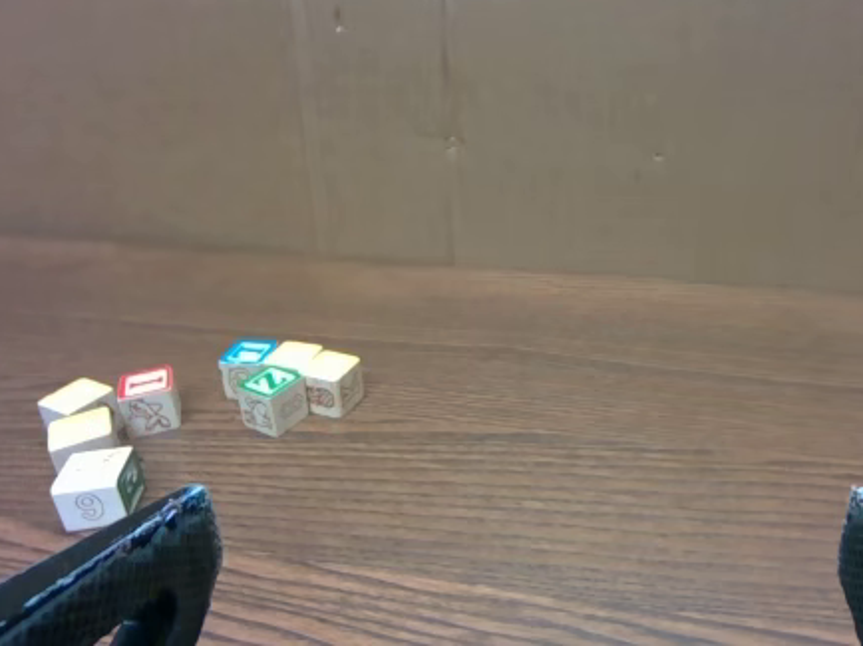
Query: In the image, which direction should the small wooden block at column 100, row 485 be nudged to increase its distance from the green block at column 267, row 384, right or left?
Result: left
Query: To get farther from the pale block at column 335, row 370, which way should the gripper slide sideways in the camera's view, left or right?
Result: right
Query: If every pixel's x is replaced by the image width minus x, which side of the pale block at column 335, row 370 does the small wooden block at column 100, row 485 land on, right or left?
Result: right
